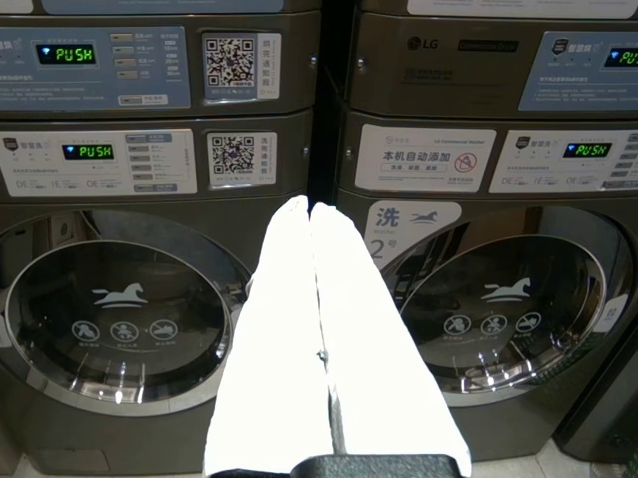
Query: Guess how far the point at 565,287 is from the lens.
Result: Around 0.991 metres
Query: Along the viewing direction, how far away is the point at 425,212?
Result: Around 0.802 metres
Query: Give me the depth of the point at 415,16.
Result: Around 0.616 metres
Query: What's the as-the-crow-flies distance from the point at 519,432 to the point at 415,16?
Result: Around 1.096 metres
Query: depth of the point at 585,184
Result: Around 0.805 metres
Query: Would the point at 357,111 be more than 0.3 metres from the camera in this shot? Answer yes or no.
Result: Yes
